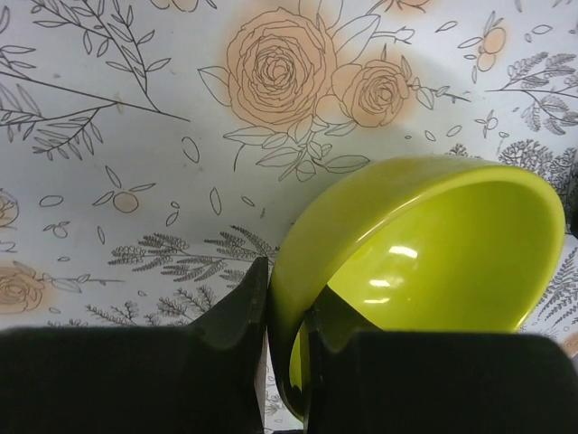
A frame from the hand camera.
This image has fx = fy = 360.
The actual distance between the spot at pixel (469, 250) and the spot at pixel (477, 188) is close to 4 cm.
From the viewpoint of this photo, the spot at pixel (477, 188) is 14 cm away.
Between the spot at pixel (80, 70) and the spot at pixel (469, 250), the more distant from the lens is the spot at pixel (469, 250).
